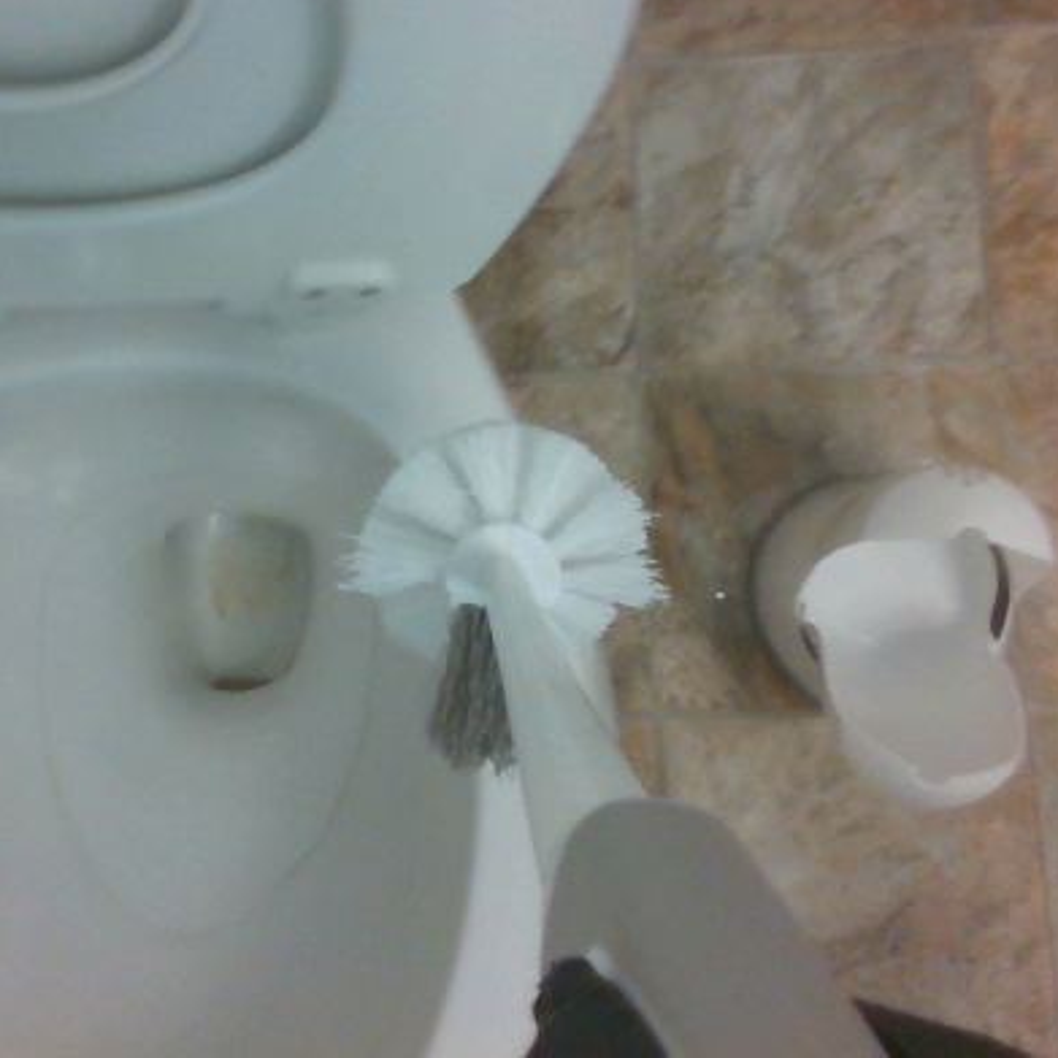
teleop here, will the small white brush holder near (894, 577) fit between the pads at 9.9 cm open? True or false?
false

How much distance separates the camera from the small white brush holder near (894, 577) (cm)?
84.8 cm

